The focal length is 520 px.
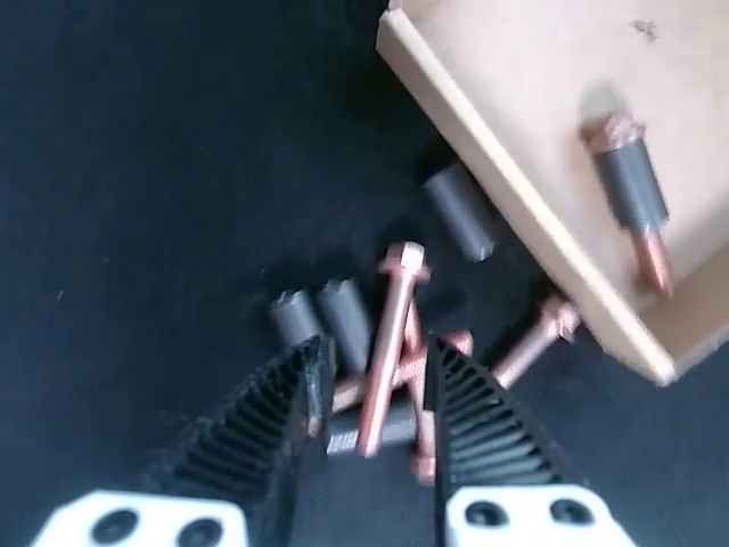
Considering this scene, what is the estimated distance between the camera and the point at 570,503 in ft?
0.255

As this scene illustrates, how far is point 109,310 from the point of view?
21.2cm

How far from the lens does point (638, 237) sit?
0.700 feet

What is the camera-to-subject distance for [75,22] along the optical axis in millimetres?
196

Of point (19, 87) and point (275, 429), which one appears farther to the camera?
point (19, 87)

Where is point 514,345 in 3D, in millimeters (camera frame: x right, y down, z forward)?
(68, 35, 227)

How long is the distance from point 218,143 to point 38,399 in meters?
0.129

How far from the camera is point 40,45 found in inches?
7.70

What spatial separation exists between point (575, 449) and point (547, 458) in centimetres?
16.7

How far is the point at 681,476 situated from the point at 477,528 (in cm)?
21.6

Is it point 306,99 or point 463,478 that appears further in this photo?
point 306,99

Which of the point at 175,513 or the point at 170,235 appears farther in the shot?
the point at 170,235

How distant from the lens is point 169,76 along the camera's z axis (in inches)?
8.00

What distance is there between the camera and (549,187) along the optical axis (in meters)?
0.214

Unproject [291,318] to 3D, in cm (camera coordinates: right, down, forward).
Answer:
(-2.7, 2.1, 20.8)

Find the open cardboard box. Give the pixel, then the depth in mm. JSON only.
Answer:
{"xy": [513, 68], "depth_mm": 207}

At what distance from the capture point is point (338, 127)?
0.691 ft

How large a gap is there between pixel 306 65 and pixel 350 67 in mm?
17
